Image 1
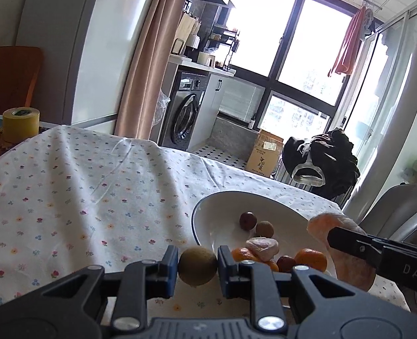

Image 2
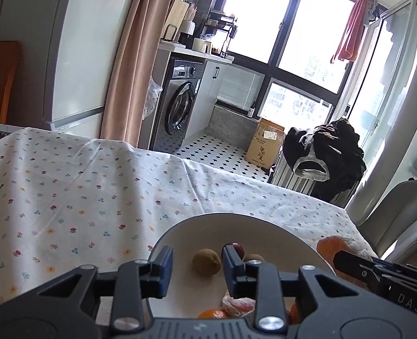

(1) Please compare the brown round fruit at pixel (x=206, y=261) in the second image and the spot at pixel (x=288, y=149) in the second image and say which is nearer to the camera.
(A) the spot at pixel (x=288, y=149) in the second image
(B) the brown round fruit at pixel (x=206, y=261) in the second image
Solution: B
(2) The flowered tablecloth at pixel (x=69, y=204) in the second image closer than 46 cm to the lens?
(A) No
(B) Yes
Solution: B
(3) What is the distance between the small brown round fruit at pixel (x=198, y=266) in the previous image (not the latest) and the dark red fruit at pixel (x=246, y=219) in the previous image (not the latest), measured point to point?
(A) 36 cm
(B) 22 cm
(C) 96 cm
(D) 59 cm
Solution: B
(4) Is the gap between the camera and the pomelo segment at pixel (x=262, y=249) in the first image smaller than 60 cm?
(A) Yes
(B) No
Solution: A
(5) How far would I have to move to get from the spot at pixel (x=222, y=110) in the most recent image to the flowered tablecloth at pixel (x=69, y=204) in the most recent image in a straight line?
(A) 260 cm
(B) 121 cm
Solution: A
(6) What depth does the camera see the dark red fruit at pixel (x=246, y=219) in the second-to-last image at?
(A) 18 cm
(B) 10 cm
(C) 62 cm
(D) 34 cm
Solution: D
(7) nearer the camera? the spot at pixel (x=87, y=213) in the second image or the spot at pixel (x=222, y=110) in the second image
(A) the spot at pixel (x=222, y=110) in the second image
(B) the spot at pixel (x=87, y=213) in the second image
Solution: B
